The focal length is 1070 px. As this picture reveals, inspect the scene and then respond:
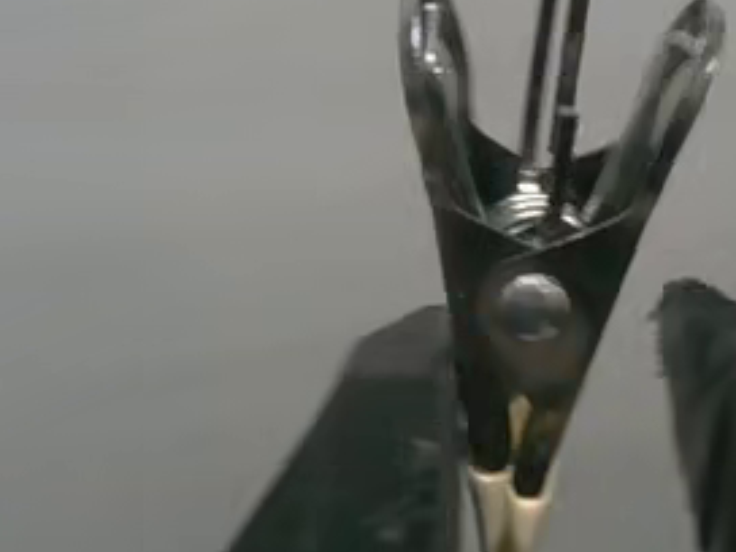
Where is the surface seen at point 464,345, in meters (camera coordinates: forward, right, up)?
(0.098, 0.009, -0.006)

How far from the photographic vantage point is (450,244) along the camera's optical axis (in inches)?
3.76

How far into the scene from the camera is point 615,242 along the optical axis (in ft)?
0.318

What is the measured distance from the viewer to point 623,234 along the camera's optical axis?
0.097m

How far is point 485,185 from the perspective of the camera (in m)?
0.098

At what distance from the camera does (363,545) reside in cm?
6.8

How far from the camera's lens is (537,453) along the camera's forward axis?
0.105 m

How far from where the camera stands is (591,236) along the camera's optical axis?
9.6cm

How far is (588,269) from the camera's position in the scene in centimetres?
9.6

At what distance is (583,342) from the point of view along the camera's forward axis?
0.326 ft
